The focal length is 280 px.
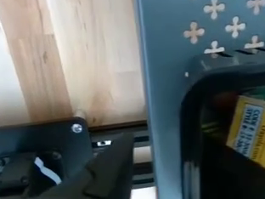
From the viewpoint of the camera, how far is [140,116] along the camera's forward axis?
29.3 centimetres

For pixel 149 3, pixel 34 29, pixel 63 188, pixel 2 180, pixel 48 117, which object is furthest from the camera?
pixel 48 117

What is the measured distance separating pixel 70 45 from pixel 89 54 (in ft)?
0.063

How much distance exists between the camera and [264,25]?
3.98 inches

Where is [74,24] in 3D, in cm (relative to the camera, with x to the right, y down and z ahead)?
(-5.2, -6.8, 24.8)

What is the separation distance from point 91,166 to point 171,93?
1.92 inches

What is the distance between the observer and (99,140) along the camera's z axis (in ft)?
0.927

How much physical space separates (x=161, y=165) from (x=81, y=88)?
0.553ft

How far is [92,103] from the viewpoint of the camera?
0.928 feet

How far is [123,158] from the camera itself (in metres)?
0.081

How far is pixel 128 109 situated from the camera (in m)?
0.289

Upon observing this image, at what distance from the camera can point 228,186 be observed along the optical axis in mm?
73

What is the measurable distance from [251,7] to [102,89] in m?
0.194

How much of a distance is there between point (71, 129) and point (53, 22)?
10.0 cm

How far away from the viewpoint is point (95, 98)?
28.1 centimetres

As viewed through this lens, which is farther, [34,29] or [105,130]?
[105,130]

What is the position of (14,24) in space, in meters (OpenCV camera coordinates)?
(-0.104, -0.067, 0.245)

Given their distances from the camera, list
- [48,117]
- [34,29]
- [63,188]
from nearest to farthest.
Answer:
[63,188]
[34,29]
[48,117]

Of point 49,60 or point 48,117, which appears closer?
point 49,60

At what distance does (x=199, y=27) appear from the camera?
3.96 inches

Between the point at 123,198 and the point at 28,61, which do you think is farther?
the point at 28,61

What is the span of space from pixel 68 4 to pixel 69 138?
123 millimetres

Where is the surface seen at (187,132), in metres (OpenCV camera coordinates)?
(0.016, 0.010, 0.082)
